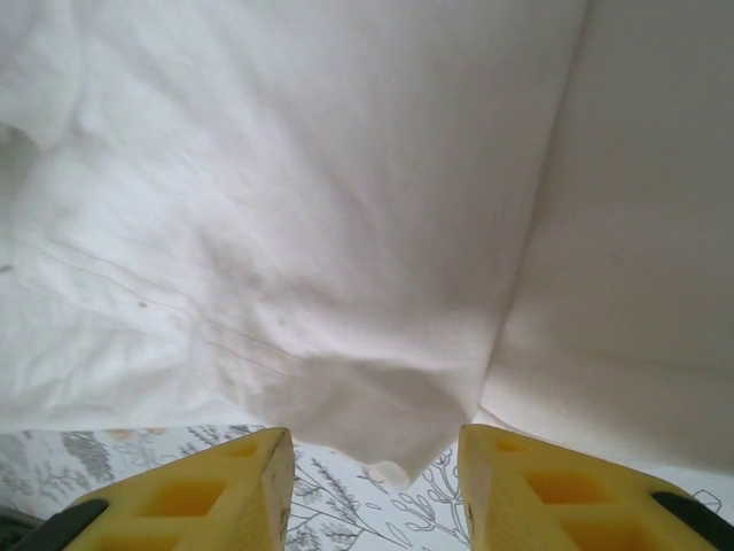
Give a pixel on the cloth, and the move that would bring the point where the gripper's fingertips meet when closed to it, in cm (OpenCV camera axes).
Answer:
(390, 437), offset (0.5, 1.0, 3.3)

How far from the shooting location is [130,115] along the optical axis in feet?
0.469

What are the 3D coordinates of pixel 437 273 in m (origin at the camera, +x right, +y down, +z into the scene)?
(0.017, 0.000, 0.117)

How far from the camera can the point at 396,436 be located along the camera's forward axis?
0.414 feet

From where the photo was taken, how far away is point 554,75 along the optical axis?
0.292ft

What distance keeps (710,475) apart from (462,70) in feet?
0.347

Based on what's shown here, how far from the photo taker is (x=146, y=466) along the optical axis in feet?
0.806

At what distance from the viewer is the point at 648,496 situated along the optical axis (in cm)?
6.2

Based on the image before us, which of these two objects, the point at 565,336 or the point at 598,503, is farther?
the point at 565,336

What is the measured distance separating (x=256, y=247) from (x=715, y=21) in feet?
0.390

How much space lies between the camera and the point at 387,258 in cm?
12.2

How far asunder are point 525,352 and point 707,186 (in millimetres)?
52

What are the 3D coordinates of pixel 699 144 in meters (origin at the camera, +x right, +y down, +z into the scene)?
(0.060, -0.024, 0.081)

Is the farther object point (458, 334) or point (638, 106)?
point (458, 334)

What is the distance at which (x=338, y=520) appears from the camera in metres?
0.174

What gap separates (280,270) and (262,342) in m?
0.025

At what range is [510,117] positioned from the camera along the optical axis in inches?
3.76

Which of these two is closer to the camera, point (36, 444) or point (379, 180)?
point (379, 180)
